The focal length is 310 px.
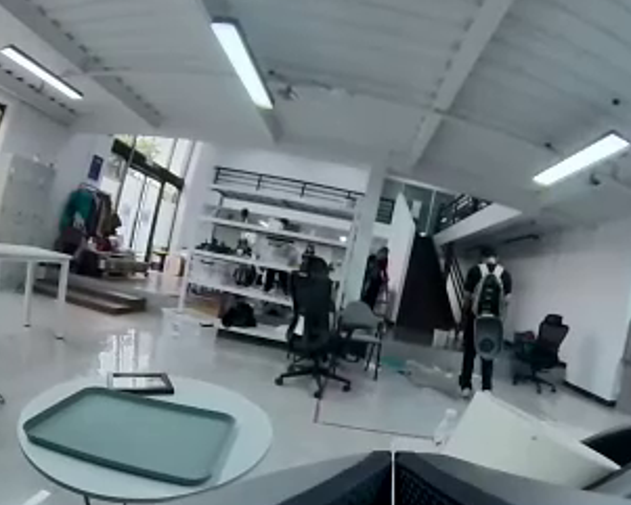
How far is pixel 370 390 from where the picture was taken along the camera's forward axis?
275.3cm

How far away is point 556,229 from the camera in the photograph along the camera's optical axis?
4.465 meters

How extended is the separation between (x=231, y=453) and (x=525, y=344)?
4892 millimetres

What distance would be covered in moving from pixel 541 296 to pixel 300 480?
228.85 inches

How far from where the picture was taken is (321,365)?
2.814m

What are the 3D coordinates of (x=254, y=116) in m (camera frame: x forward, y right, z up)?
(4.105, -0.814, 1.751)

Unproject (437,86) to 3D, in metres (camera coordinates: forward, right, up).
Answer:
(2.655, 1.038, 1.558)

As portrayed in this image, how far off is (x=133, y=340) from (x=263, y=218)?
212.7 cm

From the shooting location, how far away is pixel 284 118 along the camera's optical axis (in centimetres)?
411.2

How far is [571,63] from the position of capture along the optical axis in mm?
1711

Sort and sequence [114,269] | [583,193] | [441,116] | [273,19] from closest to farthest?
[273,19] → [441,116] → [583,193] → [114,269]

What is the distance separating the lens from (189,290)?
13.123 ft

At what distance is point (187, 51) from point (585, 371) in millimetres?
6314

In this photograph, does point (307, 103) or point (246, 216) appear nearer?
point (307, 103)

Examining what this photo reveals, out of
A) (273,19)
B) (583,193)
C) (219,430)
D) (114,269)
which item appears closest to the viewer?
(219,430)

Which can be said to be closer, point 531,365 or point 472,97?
point 472,97

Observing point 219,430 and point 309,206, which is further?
point 309,206

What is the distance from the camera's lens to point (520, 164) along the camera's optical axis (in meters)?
3.356

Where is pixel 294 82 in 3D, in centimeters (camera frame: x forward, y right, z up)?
(317.5, -26.1, 172.9)

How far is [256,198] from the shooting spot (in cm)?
429.2

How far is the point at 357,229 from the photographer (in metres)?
4.143

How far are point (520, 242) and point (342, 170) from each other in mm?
3548

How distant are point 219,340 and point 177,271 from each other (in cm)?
226.2
